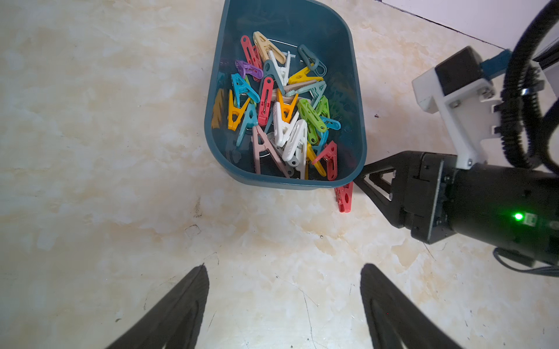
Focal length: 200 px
Moving straight along its axis, the tool tip reaches the level of the dark teal storage box located at <295, 22> after 28.1cm.
The gap between the jaw tips and the white clothespin located at <282, 127> is about 15.7cm.
To grasp the dark teal storage box located at <295, 22>, the jaws have to slide right.
Measured in the wrist cam image, the dark teal storage box located at <295, 22>'s vertical distance from the end effector's aim line is 13.8cm up.
Relative to my fingers, the blue clothespin located at <241, 87> is on my left.
The gripper's remaining advance to be level with the blue clothespin located at <241, 87> is 18.9cm.
